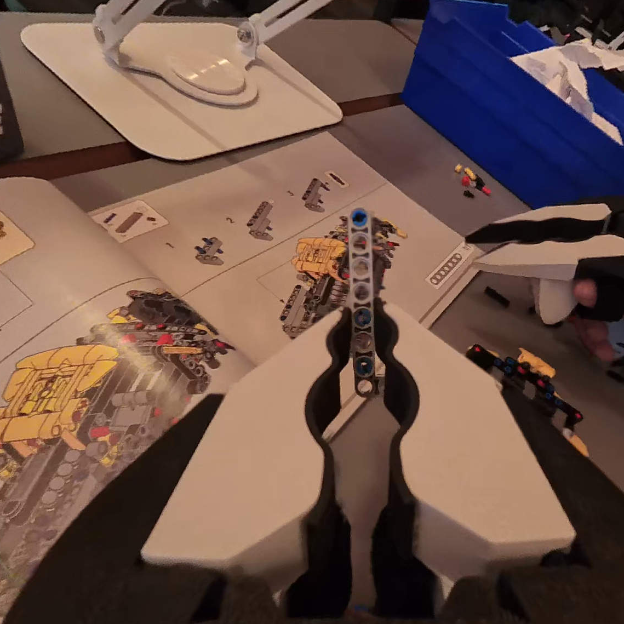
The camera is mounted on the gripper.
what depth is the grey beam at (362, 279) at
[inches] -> 5.6 inches
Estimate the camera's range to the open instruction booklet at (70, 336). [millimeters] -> 194 millimeters
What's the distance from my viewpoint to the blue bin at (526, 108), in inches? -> 17.2 inches
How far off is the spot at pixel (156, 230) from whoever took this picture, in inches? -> 11.3 inches
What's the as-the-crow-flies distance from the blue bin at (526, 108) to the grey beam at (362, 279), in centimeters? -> 40.5 centimeters
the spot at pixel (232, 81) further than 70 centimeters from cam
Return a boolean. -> False
